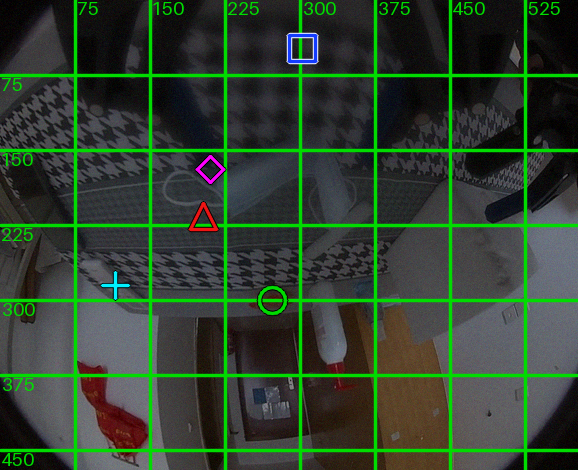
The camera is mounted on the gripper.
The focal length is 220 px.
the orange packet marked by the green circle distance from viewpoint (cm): 36.8
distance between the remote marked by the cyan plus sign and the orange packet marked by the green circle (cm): 28.1
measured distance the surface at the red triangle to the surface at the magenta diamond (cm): 6.2
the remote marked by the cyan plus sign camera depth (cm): 27.7
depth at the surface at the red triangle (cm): 22.1
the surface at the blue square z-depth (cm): 11.2
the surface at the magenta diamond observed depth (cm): 17.8
